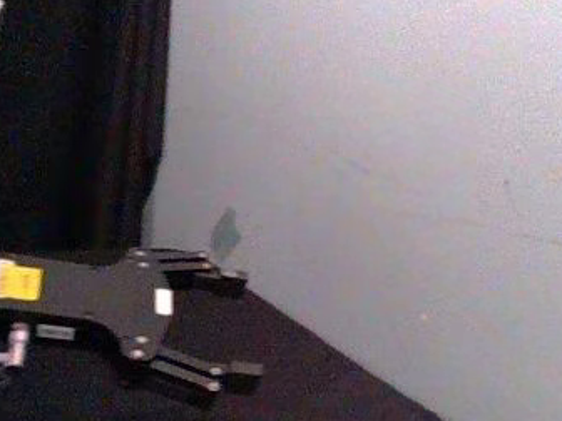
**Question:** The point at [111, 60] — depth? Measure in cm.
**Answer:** 95.9 centimetres

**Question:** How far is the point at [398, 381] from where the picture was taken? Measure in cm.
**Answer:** 60.6 centimetres

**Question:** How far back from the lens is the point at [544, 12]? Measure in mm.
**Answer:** 494 millimetres

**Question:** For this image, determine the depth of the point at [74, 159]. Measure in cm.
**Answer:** 100.8 centimetres

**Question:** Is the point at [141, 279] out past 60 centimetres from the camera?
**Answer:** No

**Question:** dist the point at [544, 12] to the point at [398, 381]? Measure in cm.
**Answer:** 33.3 centimetres

